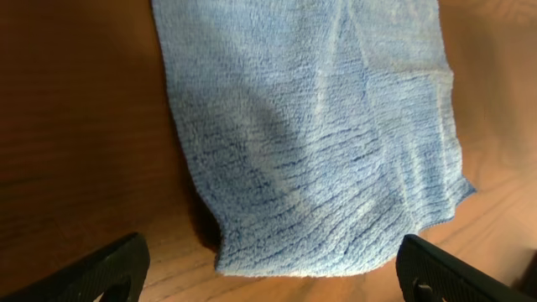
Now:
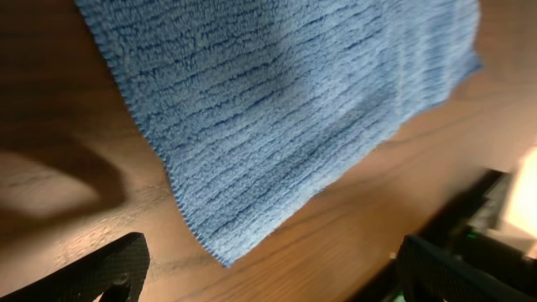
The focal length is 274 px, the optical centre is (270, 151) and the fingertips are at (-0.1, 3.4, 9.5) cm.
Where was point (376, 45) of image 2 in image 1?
[376, 160]
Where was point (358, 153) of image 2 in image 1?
[381, 256]
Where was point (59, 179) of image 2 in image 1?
out of view
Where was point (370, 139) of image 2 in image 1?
[390, 241]
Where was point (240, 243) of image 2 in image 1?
out of view
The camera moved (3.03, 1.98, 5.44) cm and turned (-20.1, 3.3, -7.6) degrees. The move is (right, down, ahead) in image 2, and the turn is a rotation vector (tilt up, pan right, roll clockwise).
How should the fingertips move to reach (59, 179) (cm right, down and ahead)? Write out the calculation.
Match in image 1: out of view, so can't triangulate
Depth by eye ≈ 9.2 cm
Right of the camera = (x − centre x) × depth / focal length = (59 − 270) × 9.2 / 274 = -7.1 cm
Down from the camera = (y − centre y) × depth / focal length = (179 − 151) × 9.2 / 274 = 0.9 cm
Offset = (right, down, depth) − fingertips = (-7.1, 0.9, 9.2) − (-0.1, 3.4, 9.5) = (-7.0, -2.5, -0.3) cm
If I closed now, would that point be between the fingertips? no
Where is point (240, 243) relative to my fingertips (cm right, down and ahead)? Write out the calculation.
Match in image 1: out of view, so can't triangulate
Depth by eye ≈ 15.0 cm
Right of the camera = (x − centre x) × depth / focal length = (240 − 270) × 15.0 / 274 = -1.6 cm
Down from the camera = (y − centre y) × depth / focal length = (243 − 151) × 15.0 / 274 = 5.0 cm
Offset = (right, down, depth) − fingertips = (-1.6, 5.0, 15.0) − (-0.1, 3.4, 9.5) = (-1.5, 1.6, 5.5) cm
If I closed now, would that point be between the fingertips? no
